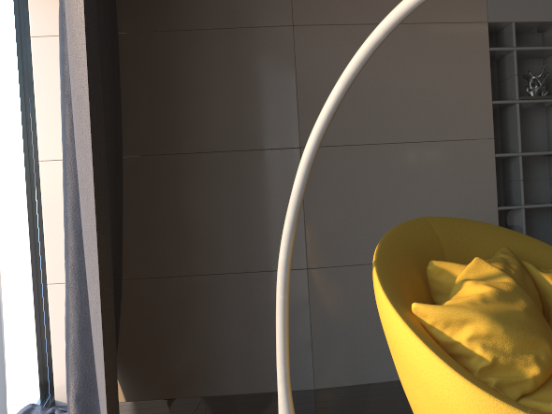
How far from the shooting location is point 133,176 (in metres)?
4.88

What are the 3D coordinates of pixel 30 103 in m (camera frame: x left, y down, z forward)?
(1.38, -0.59, 5.04)

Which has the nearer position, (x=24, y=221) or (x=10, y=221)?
(x=10, y=221)

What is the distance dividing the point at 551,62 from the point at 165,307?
279 cm

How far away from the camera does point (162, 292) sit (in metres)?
4.87

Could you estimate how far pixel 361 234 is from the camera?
4.77 metres

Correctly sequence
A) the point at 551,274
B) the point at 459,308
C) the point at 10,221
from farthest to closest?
the point at 10,221
the point at 551,274
the point at 459,308

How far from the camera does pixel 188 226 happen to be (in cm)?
485

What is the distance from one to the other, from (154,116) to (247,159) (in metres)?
0.57

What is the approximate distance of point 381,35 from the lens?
8.06 ft

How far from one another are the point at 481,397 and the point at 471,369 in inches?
9.2

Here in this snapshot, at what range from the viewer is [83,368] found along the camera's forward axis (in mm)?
3226

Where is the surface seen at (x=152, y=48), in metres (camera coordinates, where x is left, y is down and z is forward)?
(0.68, -0.90, 4.84)

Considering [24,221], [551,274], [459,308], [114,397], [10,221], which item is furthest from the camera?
[24,221]

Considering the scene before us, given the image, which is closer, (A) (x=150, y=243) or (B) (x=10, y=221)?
(B) (x=10, y=221)

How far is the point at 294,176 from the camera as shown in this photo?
15.6 ft

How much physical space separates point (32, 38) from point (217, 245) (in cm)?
155

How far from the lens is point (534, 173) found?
5173mm

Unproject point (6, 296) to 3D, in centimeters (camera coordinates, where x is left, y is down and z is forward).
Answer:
(117, 40, 391)

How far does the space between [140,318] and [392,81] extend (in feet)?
6.49

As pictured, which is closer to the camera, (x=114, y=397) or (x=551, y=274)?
(x=114, y=397)

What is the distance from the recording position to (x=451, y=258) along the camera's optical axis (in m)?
3.45

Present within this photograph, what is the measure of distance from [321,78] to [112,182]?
4.45 feet
